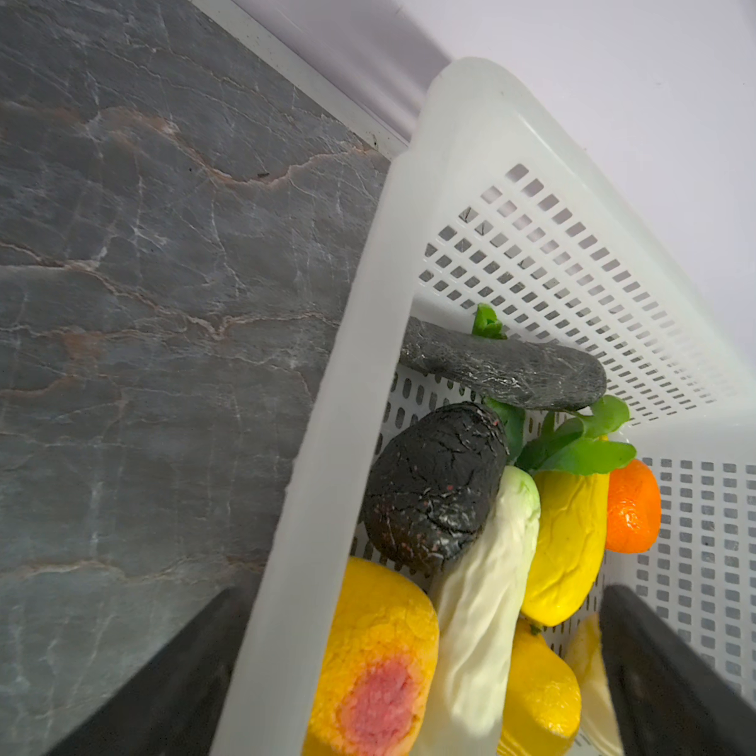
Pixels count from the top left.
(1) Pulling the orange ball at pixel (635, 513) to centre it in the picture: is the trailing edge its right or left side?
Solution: right
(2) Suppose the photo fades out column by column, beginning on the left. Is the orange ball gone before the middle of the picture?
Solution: no
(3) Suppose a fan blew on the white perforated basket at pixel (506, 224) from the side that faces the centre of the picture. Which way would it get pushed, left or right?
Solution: right
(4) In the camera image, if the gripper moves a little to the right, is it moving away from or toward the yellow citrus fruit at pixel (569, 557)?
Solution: toward
